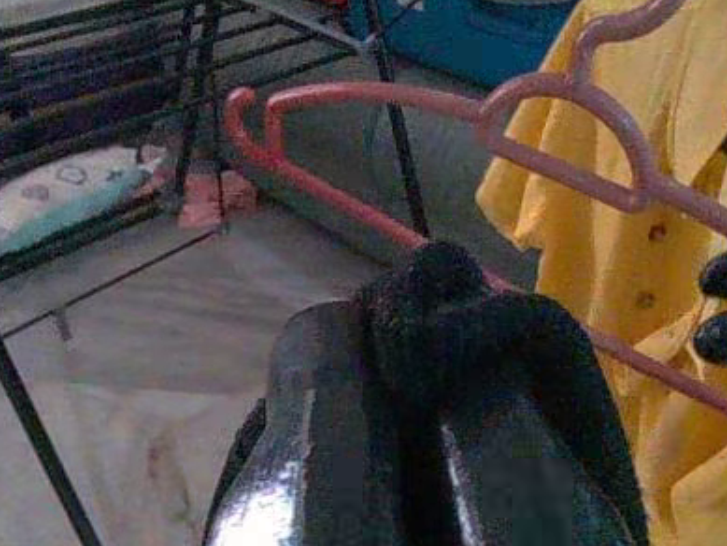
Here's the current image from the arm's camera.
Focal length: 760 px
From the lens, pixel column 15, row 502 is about 989 mm away.
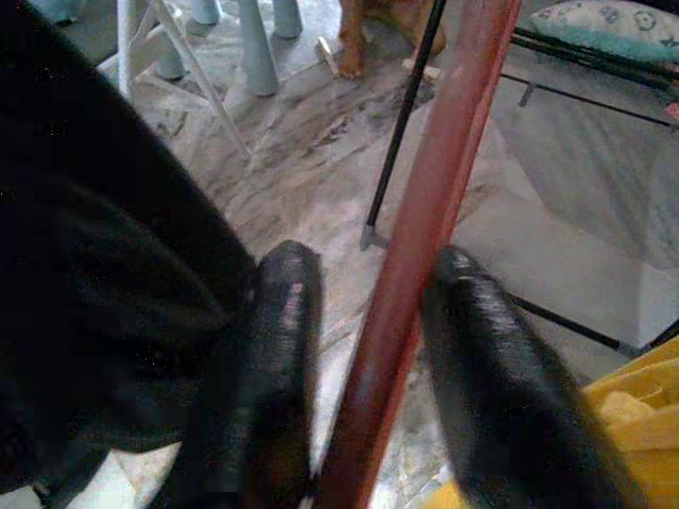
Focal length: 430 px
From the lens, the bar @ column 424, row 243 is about 89 mm away.
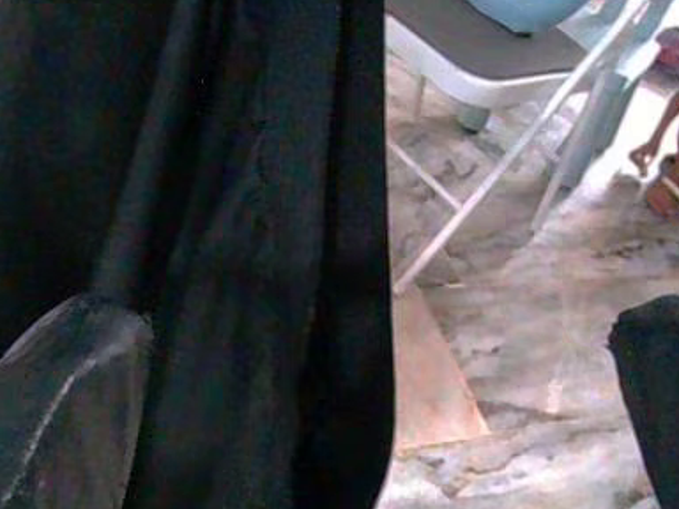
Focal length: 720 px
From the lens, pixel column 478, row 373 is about 1188 mm away.
